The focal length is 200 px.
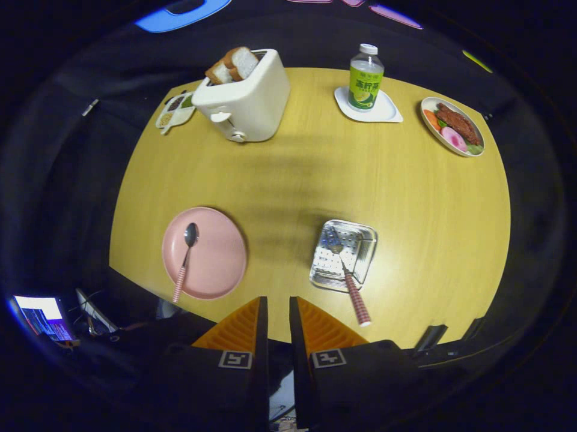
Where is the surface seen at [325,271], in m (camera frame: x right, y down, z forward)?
(0.060, 0.101, 0.300)

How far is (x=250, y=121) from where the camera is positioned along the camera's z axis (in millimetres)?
306

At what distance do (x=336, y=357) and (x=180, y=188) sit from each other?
0.47 m

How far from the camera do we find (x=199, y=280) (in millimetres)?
361

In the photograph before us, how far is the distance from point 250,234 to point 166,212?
0.774 ft

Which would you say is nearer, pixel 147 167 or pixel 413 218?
pixel 413 218

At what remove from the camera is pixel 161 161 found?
1.464ft

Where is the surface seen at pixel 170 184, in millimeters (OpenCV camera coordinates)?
(-291, -94, 424)

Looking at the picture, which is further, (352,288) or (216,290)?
(216,290)

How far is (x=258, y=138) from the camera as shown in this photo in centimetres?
37.1

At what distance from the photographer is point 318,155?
14.35 inches

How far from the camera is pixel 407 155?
327mm

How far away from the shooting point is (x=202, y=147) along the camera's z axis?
425 mm

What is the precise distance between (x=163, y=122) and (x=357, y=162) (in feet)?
1.90

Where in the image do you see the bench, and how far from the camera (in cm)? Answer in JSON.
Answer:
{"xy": [419, 198], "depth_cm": 31.0}

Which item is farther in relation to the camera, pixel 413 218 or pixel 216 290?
pixel 216 290

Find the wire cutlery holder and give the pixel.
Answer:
(365,240)

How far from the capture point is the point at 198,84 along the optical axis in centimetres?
49.6

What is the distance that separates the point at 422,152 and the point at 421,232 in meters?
0.19

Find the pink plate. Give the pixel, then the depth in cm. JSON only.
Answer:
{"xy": [217, 252], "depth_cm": 36.6}
